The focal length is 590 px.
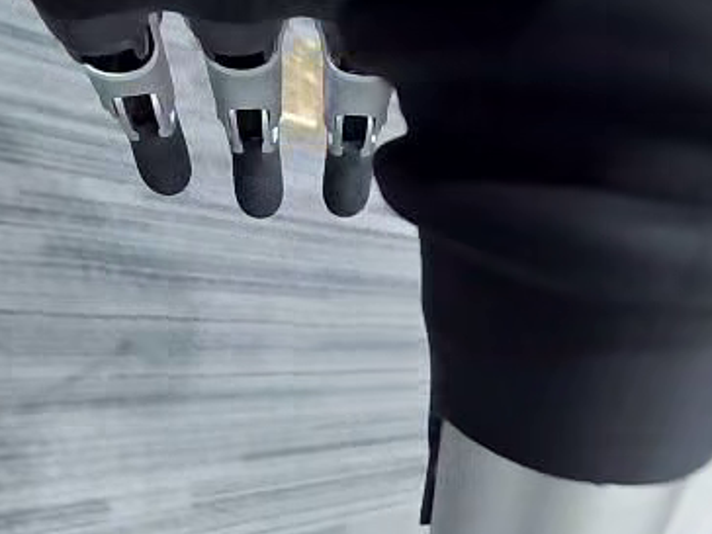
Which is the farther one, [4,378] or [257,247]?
[257,247]

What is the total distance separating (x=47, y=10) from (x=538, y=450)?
0.286 ft

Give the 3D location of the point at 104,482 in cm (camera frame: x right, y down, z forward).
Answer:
(-23.0, 19.8, 54.4)

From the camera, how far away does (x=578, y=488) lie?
0.065 metres

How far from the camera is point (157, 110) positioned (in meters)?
0.157

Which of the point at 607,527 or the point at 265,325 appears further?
the point at 265,325

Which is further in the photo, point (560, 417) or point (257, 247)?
point (257, 247)

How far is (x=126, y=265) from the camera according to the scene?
1.863ft

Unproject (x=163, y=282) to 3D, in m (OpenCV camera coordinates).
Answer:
(-0.189, 0.016, 0.587)

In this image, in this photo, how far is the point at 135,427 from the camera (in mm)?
564

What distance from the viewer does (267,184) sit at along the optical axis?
0.203 m

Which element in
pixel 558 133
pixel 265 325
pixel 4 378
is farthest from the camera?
pixel 265 325

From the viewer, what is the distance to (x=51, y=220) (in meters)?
0.534

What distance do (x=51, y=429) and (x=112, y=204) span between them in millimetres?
209

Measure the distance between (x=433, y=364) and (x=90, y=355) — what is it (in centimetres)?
53.8

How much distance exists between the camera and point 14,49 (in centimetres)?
52.7

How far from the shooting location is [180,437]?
588 millimetres

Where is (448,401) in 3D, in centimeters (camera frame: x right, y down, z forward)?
(1.2, 1.7, 7.2)

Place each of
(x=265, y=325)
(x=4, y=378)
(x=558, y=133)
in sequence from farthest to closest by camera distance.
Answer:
(x=265, y=325) > (x=4, y=378) > (x=558, y=133)

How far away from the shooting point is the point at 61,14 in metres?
0.087

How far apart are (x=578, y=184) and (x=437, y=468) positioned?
0.044 m

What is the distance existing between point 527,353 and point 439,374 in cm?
1.5
